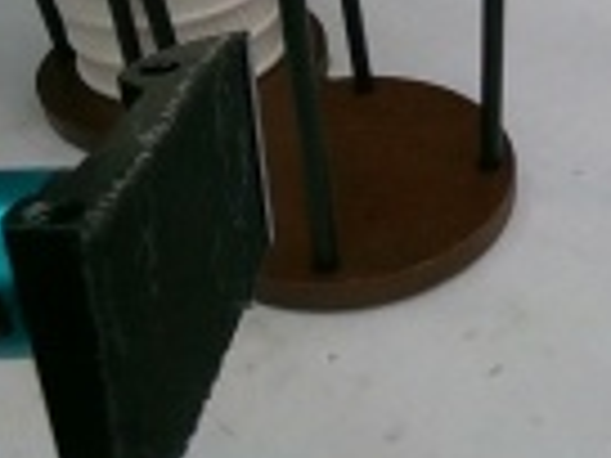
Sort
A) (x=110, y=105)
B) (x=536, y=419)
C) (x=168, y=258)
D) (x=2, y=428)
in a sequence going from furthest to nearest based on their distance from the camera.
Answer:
(x=110, y=105)
(x=2, y=428)
(x=536, y=419)
(x=168, y=258)

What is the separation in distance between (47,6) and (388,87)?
5.11 inches

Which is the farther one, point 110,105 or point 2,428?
point 110,105

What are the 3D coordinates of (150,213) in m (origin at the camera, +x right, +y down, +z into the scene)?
(-0.012, -0.001, 0.085)

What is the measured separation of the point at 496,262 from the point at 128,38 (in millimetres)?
138

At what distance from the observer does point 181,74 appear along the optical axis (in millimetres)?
97

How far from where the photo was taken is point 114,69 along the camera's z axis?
352 mm

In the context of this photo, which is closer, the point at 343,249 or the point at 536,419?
the point at 536,419

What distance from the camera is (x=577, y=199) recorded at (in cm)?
30.5

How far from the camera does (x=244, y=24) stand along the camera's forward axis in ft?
1.139

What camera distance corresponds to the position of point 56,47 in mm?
388

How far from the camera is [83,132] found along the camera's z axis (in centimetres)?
35.5

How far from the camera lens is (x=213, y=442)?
0.258m

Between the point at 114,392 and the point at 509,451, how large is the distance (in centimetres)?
17.7

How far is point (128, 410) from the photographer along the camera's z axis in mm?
81

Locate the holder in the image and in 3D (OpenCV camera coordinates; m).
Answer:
[388,204], at (0.026, -0.008, 0.299)

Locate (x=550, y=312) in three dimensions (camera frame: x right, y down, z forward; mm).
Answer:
(69, 24, 270)

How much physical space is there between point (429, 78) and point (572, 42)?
62 mm
